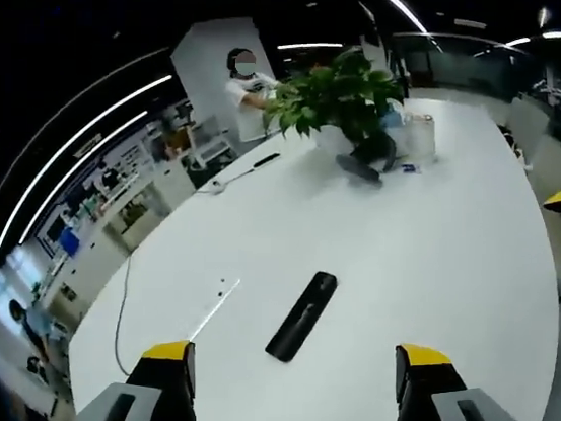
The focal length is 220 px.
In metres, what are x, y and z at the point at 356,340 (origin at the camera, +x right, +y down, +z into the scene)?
(0.098, 0.168, 0.230)

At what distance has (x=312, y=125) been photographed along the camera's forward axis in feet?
1.708

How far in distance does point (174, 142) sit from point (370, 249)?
8.648 feet

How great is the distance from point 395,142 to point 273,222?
0.384 meters

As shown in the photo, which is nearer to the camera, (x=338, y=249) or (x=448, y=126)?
(x=338, y=249)

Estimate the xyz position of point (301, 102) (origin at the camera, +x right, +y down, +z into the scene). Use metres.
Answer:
(0.051, -0.291, 0.524)

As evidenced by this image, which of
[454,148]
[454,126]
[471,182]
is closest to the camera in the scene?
[471,182]

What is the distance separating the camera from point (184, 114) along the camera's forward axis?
11.200ft

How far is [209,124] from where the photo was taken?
2481 millimetres

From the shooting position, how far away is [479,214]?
0.289 meters

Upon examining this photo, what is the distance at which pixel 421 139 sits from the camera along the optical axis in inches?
17.90

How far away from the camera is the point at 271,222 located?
50.6 centimetres

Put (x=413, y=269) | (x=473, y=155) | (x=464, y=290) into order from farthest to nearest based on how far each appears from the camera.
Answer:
1. (x=473, y=155)
2. (x=413, y=269)
3. (x=464, y=290)

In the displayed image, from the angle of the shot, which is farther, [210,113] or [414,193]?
[210,113]

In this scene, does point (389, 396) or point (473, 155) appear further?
point (473, 155)

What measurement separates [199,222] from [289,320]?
48.1cm

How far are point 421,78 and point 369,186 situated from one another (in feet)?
18.533

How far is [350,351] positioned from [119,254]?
246.5 centimetres

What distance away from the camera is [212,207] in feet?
2.310

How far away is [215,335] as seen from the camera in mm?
310

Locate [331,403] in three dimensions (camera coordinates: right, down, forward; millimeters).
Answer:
(56, 227, 172)

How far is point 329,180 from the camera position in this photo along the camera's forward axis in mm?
566

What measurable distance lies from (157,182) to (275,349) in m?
2.344
